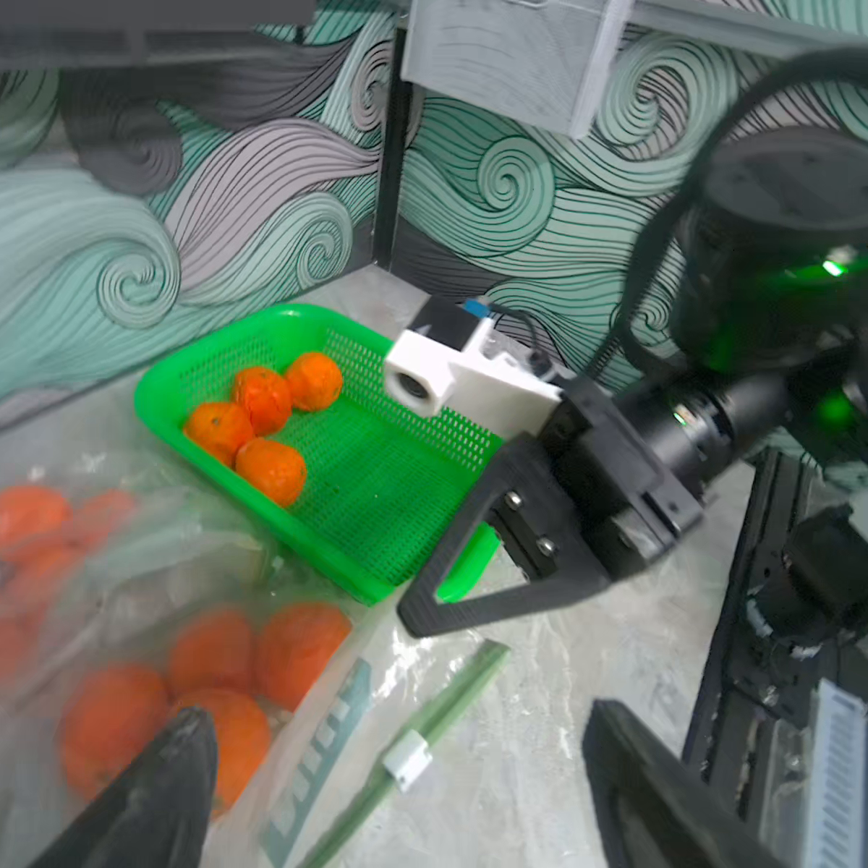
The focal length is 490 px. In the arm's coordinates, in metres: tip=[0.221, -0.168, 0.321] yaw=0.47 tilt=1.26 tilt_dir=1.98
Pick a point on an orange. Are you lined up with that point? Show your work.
Orange: pixel (304, 631)
Where the gripper would land if it went straight down: (348, 825)
Offset right in the image ~ -0.027 m
Offset up in the image ~ 0.138 m
Image right, in the arm's axes = (cos(yaw), sin(yaw)) = (cos(0.47), sin(0.47)) = (0.892, 0.453)
Image up, in the arm's axes = (-sin(yaw), cos(yaw)) = (-0.453, 0.892)
Move = offset right * image right + offset up * image up = -0.027 * (0.892, 0.453) + 0.138 * (-0.453, 0.892) = (-0.087, 0.111) m
New position = tip + move = (0.221, -0.168) + (-0.087, 0.111) = (0.134, -0.057) m
Distance to move = sqrt((-0.087)**2 + 0.111**2) = 0.141 m
Lined up (within 0.02 m)? 0.141 >= 0.02, so no
